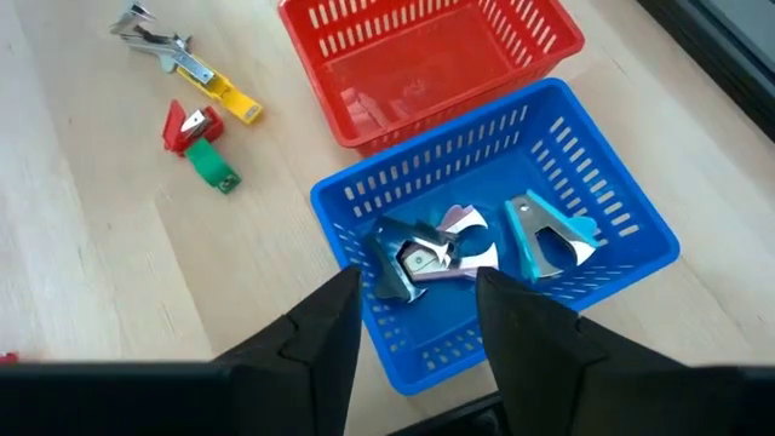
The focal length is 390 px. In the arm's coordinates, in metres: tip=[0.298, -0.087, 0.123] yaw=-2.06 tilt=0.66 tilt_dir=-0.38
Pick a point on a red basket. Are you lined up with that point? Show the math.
Red basket: pixel (409, 61)
Going straight down, the gripper lands at: (419, 312)
Gap right in the picture: about -0.003 m
Gap up in the picture: about 0.182 m
Picture right, in the arm's axes = (cos(yaw), sin(yaw)) = (cos(-2.06), sin(-2.06)) = (-0.470, -0.883)
Picture up, in the arm's axes = (-sin(yaw), cos(yaw)) = (0.883, -0.470)
Move = gap right * picture right + gap up * picture up = -0.003 * (-0.470, -0.883) + 0.182 * (0.883, -0.470) = (0.162, -0.083) m
Target = tip + move = (0.298, -0.087) + (0.162, -0.083) = (0.460, -0.170) m
Length of the move = sqrt(0.162^2 + (-0.083)^2) = 0.182 m
Lined up (within 0.02 m)? 0.182 >= 0.02, so no
